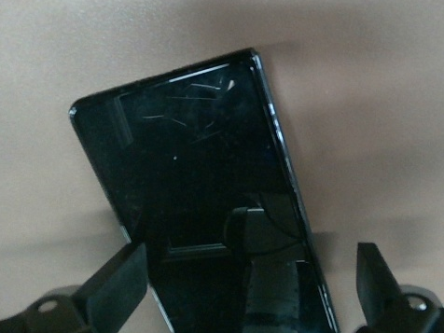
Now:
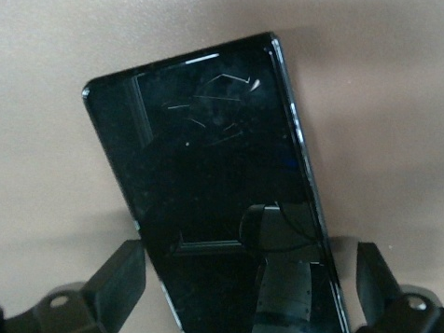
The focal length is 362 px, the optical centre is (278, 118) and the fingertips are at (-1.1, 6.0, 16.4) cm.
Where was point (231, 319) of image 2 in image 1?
[222, 321]
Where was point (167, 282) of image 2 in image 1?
[158, 289]
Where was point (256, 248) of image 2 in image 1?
[242, 251]
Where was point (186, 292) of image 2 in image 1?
[177, 298]
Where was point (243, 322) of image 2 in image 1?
[234, 323]
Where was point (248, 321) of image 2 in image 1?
[238, 322]
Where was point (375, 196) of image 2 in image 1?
[354, 188]
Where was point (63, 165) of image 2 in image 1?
[47, 172]
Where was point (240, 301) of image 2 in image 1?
[229, 302]
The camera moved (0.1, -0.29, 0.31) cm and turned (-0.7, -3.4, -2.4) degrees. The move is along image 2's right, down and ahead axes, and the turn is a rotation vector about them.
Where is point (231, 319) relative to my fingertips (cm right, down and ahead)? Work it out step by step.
In image 1: (222, 321)
Lens distortion: small
Corrected for the turn = (222, 321) rotated by (0.7, 3.4, 2.4) degrees = (236, 312)
Disparity in y = 312 - 319 = -7 px, too small to triangulate
Depth by eye ≈ 14.7 cm
Right of the camera = (x - centre x) * depth / focal length = (231 - 278) * 14.7 / 362 = -1.9 cm
Down from the camera = (y - centre y) * depth / focal length = (319 - 118) * 14.7 / 362 = 8.2 cm
From the fingertips = (right, down, depth) - fingertips = (-1.9, 8.2, 14.7) - (-1.1, 6.0, 16.4) = (-0.8, 2.2, -1.7) cm
Between the fingers? no
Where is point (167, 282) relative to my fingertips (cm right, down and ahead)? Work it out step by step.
In image 1: (158, 289)
Lens distortion: small
Corrected for the turn = (158, 289) rotated by (0.7, 3.4, 2.4) degrees = (175, 276)
Disparity in x = 175 - 167 = 8 px, too small to triangulate
Depth by eye ≈ 14.5 cm
Right of the camera = (x - centre x) * depth / focal length = (167 - 278) * 14.5 / 362 = -4.4 cm
Down from the camera = (y - centre y) * depth / focal length = (282 - 118) * 14.5 / 362 = 6.6 cm
From the fingertips = (right, down, depth) - fingertips = (-4.4, 6.6, 14.5) - (-1.1, 6.0, 16.4) = (-3.3, 0.6, -1.9) cm
Between the fingers? maybe
